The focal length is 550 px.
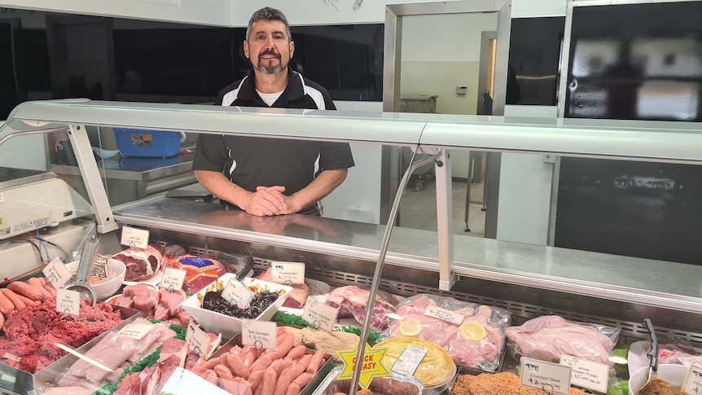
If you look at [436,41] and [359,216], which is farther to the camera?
[436,41]

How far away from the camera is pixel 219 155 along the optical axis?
3.41 m

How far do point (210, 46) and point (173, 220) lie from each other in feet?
11.6

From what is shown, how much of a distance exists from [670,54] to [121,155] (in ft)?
13.8

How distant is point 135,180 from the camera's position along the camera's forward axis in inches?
127

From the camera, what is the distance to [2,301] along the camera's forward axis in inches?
92.8

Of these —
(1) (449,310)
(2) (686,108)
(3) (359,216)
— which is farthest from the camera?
(2) (686,108)

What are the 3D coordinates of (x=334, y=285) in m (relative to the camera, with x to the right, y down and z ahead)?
(-0.08, 0.41, 2.57)

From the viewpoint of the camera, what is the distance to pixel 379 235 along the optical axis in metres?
2.58

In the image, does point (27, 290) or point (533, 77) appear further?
point (533, 77)

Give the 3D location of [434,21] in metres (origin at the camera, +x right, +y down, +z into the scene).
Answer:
(0.78, -1.64, 5.11)

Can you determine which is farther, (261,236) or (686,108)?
(686,108)

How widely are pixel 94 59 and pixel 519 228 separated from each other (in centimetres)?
404

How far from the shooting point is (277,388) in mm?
1880

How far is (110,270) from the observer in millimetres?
2711

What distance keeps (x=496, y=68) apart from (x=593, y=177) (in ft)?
4.26

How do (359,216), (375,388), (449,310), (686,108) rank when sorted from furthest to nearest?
1. (686,108)
2. (359,216)
3. (449,310)
4. (375,388)

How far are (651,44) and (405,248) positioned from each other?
3.40 metres

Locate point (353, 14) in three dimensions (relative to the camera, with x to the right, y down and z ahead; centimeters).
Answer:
(2, -182, 544)

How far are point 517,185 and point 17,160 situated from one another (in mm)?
4015

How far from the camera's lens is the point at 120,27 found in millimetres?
4715

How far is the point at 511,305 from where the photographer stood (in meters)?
2.27

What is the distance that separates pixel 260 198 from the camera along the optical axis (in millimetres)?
3002
